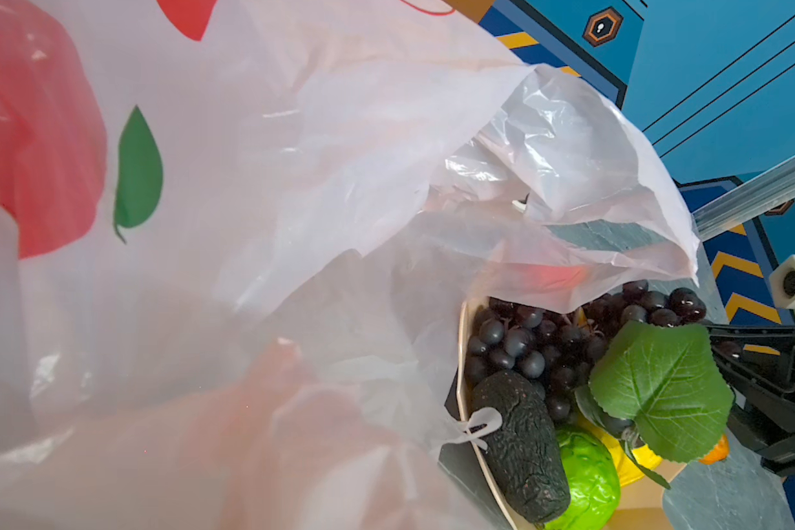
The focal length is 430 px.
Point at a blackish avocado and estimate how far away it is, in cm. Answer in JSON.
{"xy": [524, 456], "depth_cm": 27.1}
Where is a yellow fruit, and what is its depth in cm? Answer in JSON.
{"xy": [627, 472], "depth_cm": 32.2}
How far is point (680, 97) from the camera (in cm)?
63.6
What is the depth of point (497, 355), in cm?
30.7
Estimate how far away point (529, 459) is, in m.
0.270
